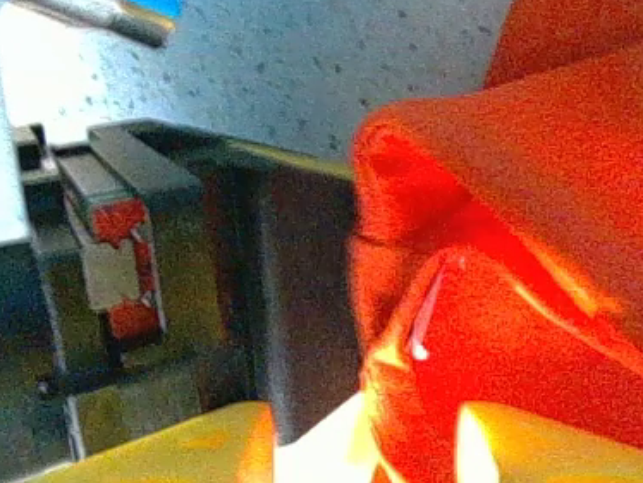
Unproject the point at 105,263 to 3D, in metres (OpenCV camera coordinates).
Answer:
(-0.030, 0.003, 0.095)

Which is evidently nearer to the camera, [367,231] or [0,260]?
[0,260]

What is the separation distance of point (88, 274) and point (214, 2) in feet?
0.380

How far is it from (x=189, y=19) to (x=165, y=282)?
118 mm

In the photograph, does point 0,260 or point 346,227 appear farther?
point 346,227

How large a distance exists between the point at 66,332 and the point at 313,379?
5.7cm

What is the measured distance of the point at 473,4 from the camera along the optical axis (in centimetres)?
15.2

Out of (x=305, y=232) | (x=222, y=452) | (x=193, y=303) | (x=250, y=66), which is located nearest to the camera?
(x=222, y=452)

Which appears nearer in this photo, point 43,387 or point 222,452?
point 222,452

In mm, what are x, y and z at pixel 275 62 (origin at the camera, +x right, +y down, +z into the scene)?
(-12, -49, 183)

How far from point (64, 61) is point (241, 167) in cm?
12.8

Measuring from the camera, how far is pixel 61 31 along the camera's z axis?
0.217 m

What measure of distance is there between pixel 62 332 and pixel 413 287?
6.9cm

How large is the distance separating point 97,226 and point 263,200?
0.114ft

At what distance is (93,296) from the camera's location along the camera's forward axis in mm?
94

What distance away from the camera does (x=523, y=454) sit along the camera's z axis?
0.075 meters

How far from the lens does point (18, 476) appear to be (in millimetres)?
117

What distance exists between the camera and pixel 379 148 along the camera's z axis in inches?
4.86

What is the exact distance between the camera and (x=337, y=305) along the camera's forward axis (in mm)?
136

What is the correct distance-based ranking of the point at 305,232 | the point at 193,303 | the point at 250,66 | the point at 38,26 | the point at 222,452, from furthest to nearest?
1. the point at 38,26
2. the point at 250,66
3. the point at 305,232
4. the point at 193,303
5. the point at 222,452

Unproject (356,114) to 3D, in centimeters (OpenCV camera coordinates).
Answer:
(0.9, -3.4, 17.8)

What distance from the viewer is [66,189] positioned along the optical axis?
11.2 cm

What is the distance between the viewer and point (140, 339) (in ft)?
0.324
